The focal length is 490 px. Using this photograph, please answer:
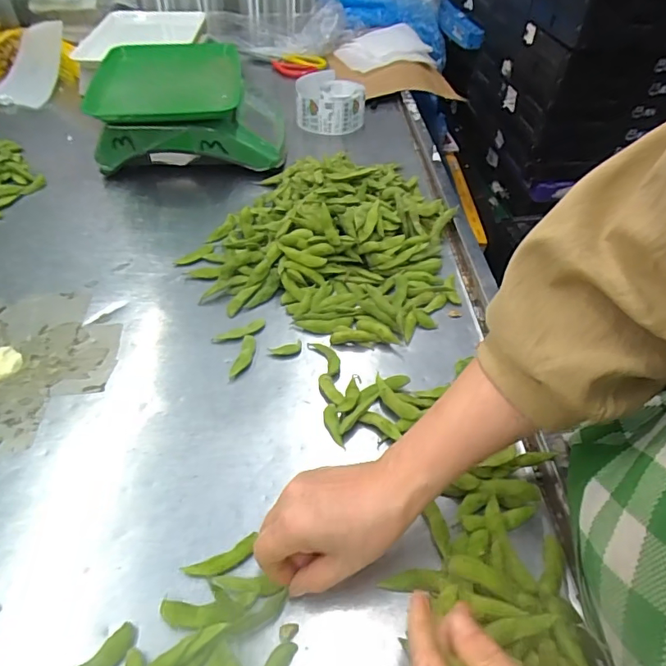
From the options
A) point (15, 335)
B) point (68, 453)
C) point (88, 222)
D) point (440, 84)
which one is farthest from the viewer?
point (440, 84)

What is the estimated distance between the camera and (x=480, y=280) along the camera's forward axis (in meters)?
0.58

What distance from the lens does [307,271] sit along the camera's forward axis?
59.2 cm

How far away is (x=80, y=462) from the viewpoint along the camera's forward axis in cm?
43.1

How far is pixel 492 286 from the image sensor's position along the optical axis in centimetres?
57.1

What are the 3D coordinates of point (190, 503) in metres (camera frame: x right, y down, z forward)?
(-0.118, 0.141, 0.408)

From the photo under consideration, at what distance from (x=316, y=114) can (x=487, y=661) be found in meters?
0.84

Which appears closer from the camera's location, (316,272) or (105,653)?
(105,653)

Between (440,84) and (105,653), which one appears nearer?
(105,653)

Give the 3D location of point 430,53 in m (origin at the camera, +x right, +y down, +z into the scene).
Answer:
(0.219, -0.631, 1.109)

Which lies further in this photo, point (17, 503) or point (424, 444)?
point (17, 503)

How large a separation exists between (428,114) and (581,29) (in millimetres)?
537

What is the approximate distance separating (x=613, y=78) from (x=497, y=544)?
0.88m

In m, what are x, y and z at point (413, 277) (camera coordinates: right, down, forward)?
(0.099, -0.068, 0.603)

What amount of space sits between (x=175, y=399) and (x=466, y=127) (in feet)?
3.82

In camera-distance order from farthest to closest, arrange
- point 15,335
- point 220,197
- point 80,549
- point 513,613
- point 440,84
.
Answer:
1. point 440,84
2. point 220,197
3. point 15,335
4. point 80,549
5. point 513,613

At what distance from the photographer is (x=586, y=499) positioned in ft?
1.11

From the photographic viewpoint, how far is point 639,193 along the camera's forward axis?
0.28 m

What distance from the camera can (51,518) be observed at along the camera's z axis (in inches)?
15.61

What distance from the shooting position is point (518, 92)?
1.03 metres

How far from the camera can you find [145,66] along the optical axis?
801 millimetres

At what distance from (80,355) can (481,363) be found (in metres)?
0.41

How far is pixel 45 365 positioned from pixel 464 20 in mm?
1230
